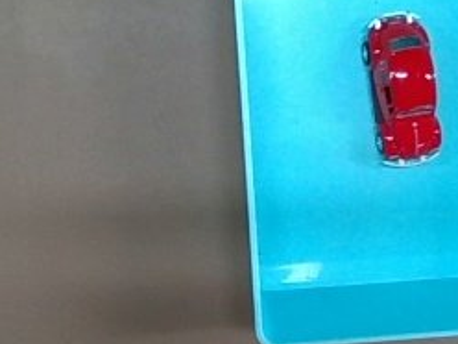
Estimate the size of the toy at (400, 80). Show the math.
True size ≈ 11.4 cm
Opposite edges: (391, 13), (413, 163)
Apparent size = √((413 − 391)² + (163 − 13)²) = 152 px
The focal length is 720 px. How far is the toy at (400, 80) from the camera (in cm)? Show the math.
Depth = focal length × true size / apparent size = 720 × 11.4 / 152 = 54.0 cm
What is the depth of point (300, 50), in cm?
55.8
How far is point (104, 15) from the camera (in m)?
0.559
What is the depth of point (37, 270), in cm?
59.1
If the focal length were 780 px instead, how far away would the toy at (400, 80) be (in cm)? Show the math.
Depth = focal length × true size / apparent size = 780 × 11.4 / 152 = 58.5 cm
